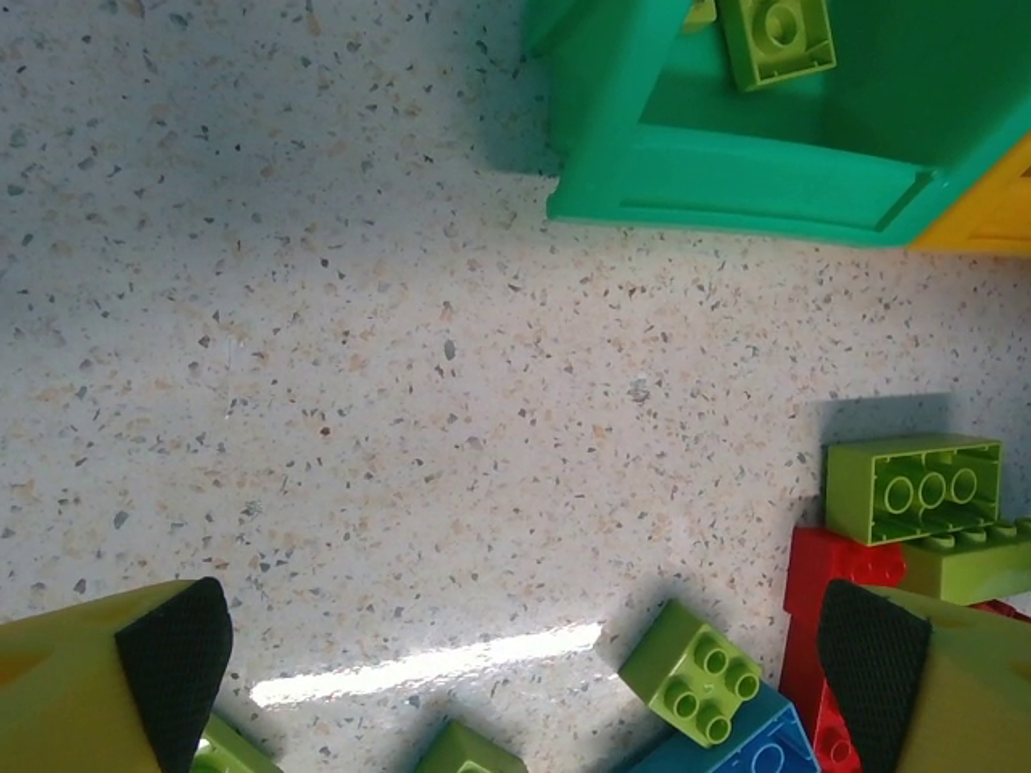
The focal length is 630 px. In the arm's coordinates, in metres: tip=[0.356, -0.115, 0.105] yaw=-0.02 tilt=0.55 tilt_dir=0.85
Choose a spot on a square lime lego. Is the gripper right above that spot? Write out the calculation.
Square lime lego: at (693, 677)
Going straight down, the gripper lands at: (407, 486)
Offset right in the picture ≈ 0.085 m
Offset up in the picture ≈ -0.063 m
Picture right, in the arm's axes = (cos(yaw), sin(yaw)) = (cos(-0.02), sin(-0.02)) = (1.000, -0.020)
Picture up, in the arm's axes = (-sin(yaw), cos(yaw)) = (0.020, 1.000)
Move = offset right · picture right + offset up · picture up = 0.085 · (1.000, -0.020) + (-0.063) · (0.020, 1.000) = (0.084, -0.065) m
New position = tip + move = (0.356, -0.115) + (0.084, -0.065) = (0.440, -0.180) m
Length of the move = √(0.084² + (-0.065)²) = 0.106 m
Lined up (within 0.02 m)? 0.106 ≥ 0.02, so no
